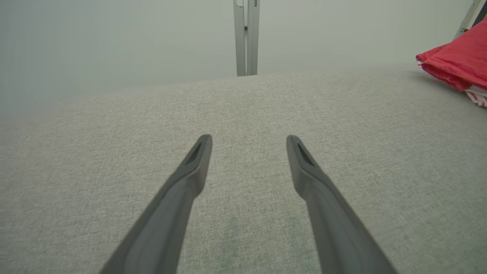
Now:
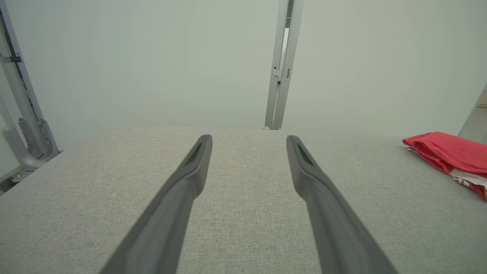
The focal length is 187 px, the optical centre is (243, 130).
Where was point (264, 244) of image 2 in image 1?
[250, 255]
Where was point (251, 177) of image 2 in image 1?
[219, 144]
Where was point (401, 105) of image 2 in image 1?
[389, 28]
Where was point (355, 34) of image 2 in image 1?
out of view
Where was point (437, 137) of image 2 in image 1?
[450, 49]
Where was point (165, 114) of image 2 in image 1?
[110, 80]
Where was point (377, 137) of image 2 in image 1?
[372, 65]
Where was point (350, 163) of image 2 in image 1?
[352, 101]
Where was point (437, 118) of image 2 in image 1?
[424, 40]
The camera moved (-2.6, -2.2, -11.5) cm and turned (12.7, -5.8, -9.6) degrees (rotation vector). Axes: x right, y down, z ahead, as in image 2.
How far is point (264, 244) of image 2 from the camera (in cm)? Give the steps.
Match in image 1: (250, 255)
Lens distortion: small
With the camera's turn undone = (250, 255) rotated by (-12.7, 5.8, 9.6) degrees = (243, 328)
Shift in y = 328 - 244 = 84 px
Pixels from centre = 328 - 130 = 198 px
Depth = (focal length * move down - pixels from centre * move ahead) / shift = (187 * (-2.2) - 198 * (-11.5)) / 84 = (-411.4 - (-2277)) / 84 = 1865.6 / 84 = 22.2 cm
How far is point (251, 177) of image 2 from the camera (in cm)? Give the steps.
Match in image 1: (219, 144)
Lens distortion: small
With the camera's turn undone = (219, 144) rotated by (-12.7, 5.8, 9.6) degrees = (232, 184)
Shift in x = 232 - 251 = -19 px
Pixels from centre = 232 - 243 = -11 px
Depth = (focal length * move right - pixels from centre * move ahead) / shift = (187 * (-2.6) - (-11) * (-11.5)) / (-19) = (-486.2 - 126.5) / (-19) = -612.7 / (-19) = 32.2 cm
